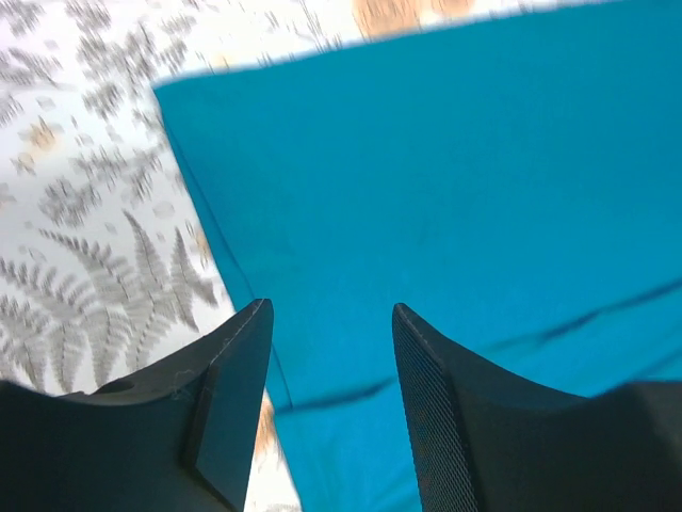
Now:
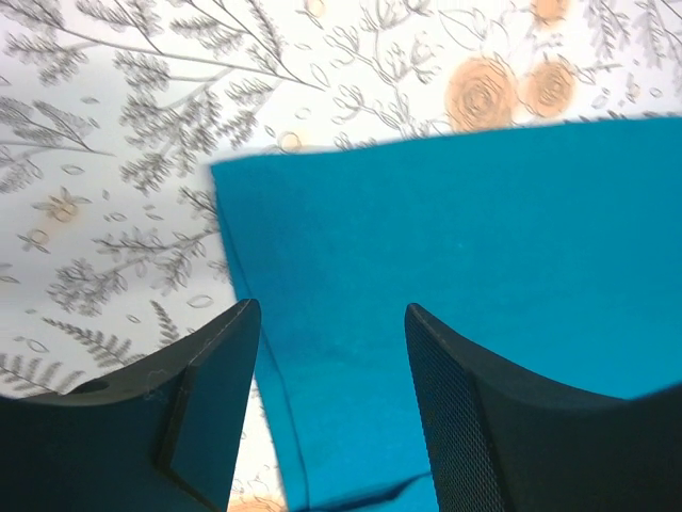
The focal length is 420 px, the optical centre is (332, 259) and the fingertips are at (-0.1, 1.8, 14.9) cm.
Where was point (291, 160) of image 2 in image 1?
[223, 80]
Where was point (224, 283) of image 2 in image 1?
[183, 195]
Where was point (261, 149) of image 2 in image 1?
[195, 72]
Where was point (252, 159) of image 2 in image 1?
[188, 81]
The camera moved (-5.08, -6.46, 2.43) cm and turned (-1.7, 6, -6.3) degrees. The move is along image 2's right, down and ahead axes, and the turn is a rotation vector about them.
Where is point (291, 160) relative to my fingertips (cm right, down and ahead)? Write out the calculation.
Match in image 1: (223, 80)
Lens distortion: small
With the camera's turn undone = (223, 80) rotated by (1.7, -6, 6.3) degrees = (195, 45)
Disparity in y = 45 − 160 = -115 px
Pixels from centre = 45 − 259 = -214 px
Depth = (focal length × move down − pixels from centre × move ahead) ÷ disparity = (420 × (-6.46) − (-214) × 2.43) ÷ (-115) = (-2713.2 − (-520.02)) ÷ (-115) = -2193.18 ÷ (-115) = 19.1 cm
Right of the camera = (x − centre x) × depth ÷ focal length = (291 − 332) × 19.1 ÷ 420 = -1.9 cm
Down from the camera = (y − centre y) × depth ÷ focal length = (160 − 259) × 19.1 ÷ 420 = -4.5 cm
From the fingertips = (right, down, depth) − fingertips = (-1.9, -4.5, 19.1) − (-0.1, 1.8, 14.9) = (-1.8, -6.3, 4.2) cm
Between the fingers? no
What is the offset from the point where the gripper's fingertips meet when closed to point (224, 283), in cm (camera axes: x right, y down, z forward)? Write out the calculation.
Match in image 1: (183, 195)
Lens distortion: small
With the camera's turn undone = (183, 195) rotated by (1.7, -6, 6.3) degrees = (140, 160)
Disparity in y = 160 − 283 = -123 px
Pixels from centre = 160 − 259 = -99 px
Depth = (focal length × move down − pixels from centre × move ahead) ÷ disparity = (420 × (-6.46) − (-99) × 2.43) ÷ (-123) = (-2713.2 − (-240.57)) ÷ (-123) = -2472.63 ÷ (-123) = 20.1 cm
Right of the camera = (x − centre x) × depth ÷ focal length = (224 − 332) × 20.1 ÷ 420 = -5.2 cm
Down from the camera = (y − centre y) × depth ÷ focal length = (283 − 259) × 20.1 ÷ 420 = 1.1 cm
From the fingertips = (right, down, depth) − fingertips = (-5.2, 1.1, 20.1) − (-0.1, 1.8, 14.9) = (-5.1, -0.7, 5.2) cm
Between the fingers? no
